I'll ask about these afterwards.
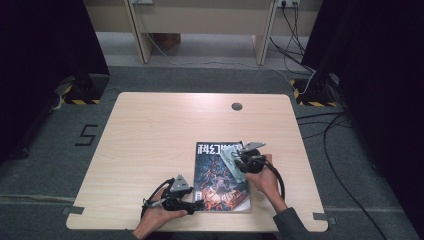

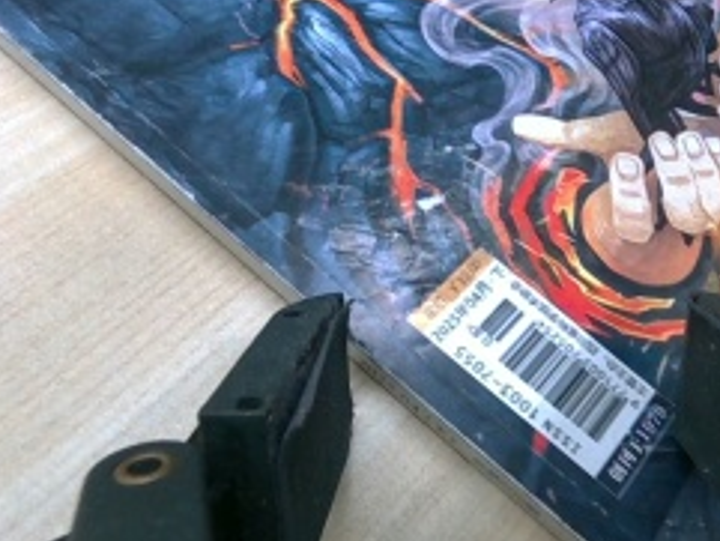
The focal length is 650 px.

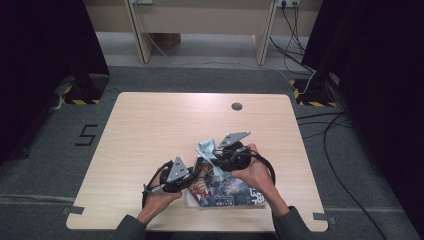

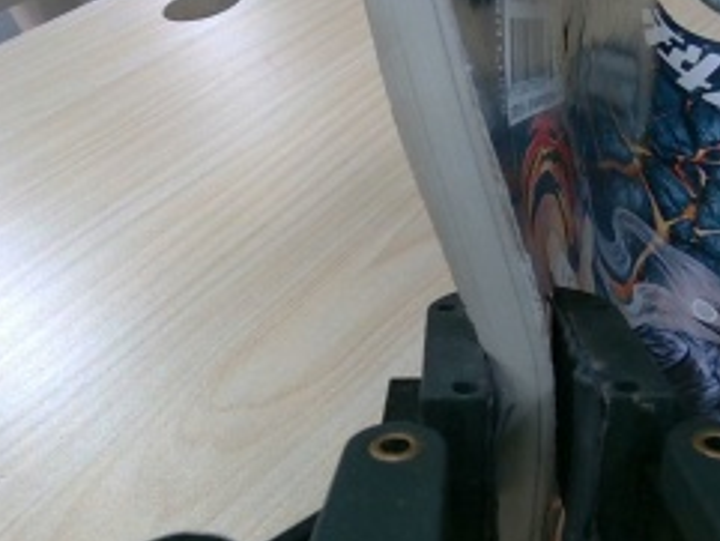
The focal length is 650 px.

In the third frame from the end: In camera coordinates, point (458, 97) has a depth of 12.9 cm.
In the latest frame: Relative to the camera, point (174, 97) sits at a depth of 34.7 cm.
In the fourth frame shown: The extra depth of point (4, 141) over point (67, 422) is 14.0 cm.
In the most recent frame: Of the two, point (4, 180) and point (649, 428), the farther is point (4, 180).
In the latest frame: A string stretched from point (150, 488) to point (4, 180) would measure 19.7 cm.
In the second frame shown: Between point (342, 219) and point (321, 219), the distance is 0.3 cm.
